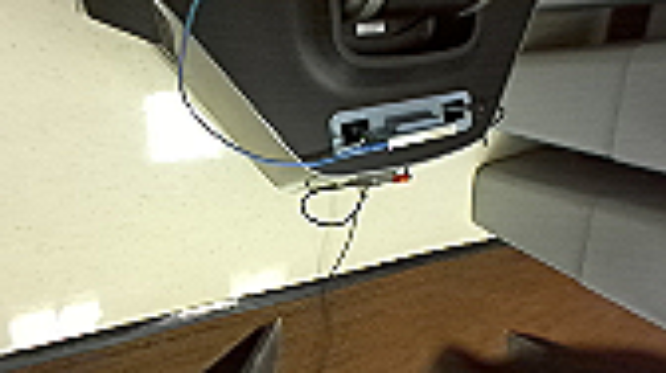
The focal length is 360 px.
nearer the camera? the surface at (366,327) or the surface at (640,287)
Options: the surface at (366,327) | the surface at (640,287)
the surface at (640,287)

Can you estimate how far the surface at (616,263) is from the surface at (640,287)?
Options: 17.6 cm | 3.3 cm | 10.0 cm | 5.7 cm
5.7 cm

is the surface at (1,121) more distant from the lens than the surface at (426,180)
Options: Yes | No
No

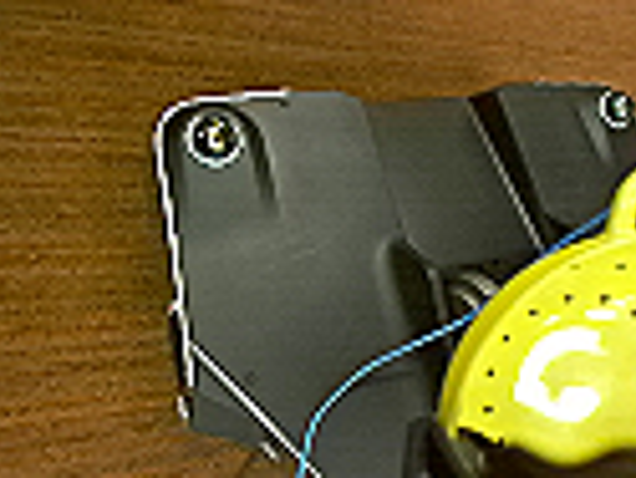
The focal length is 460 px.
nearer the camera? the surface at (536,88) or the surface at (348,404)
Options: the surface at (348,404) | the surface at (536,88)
the surface at (348,404)

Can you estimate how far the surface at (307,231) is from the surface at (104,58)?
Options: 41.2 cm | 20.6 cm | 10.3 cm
41.2 cm

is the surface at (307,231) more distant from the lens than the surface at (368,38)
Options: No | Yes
No

